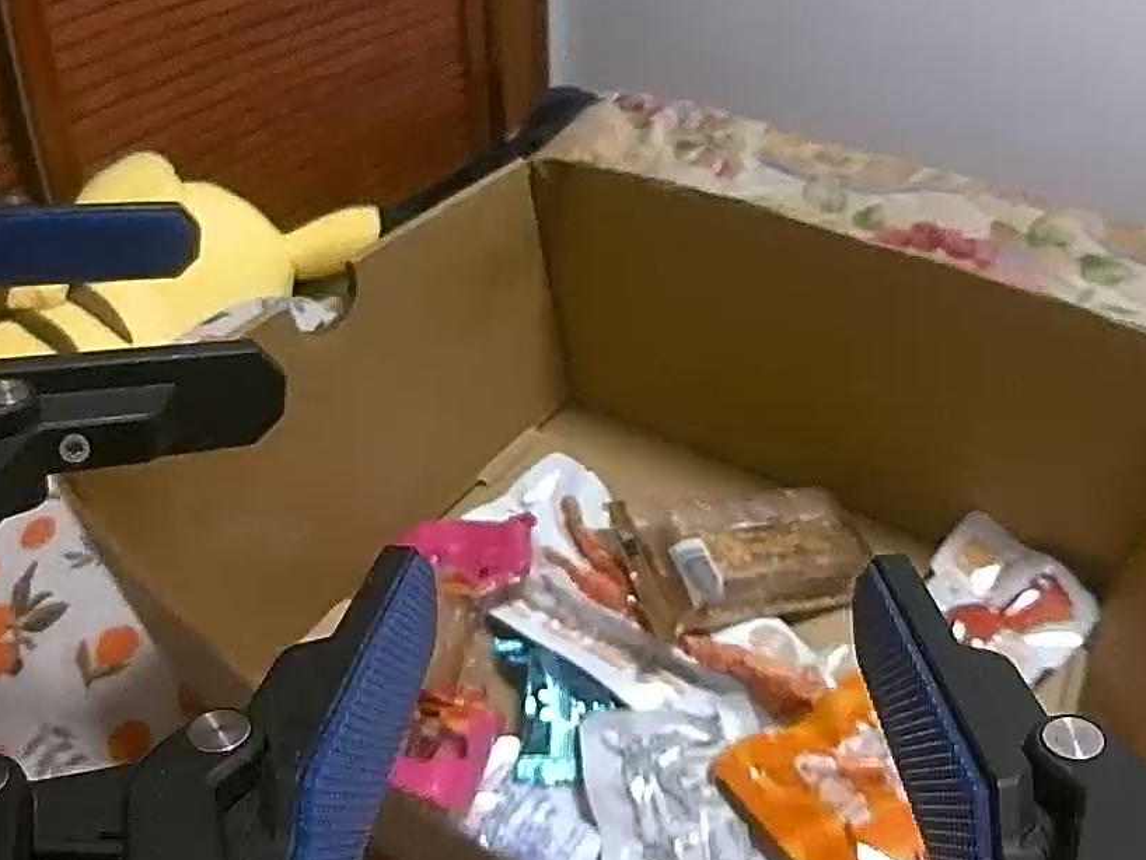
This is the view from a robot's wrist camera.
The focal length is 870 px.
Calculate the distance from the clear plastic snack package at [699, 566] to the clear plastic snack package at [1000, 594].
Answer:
12.1 centimeters
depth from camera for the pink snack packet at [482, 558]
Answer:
30.4 centimeters
